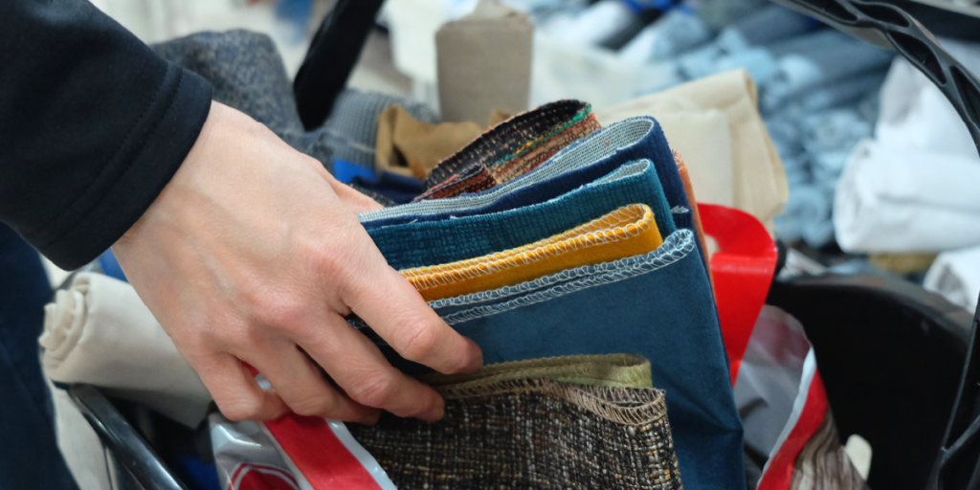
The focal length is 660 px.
Operator: Which is the closer of the two, the yellow fabric swatch near column 543, row 255 or the brown fabric swatch near column 515, row 147?
Robot: the yellow fabric swatch
Operator: Find the distance between the fabric swatch near column 518, row 222 and the camera. [cm] Roughly is fine.
Robot: about 28 cm
Operator: Estimate the camera's range to the white fabric bundle near column 120, row 349. [cm] Roughly is fine.
Robot: about 38 cm
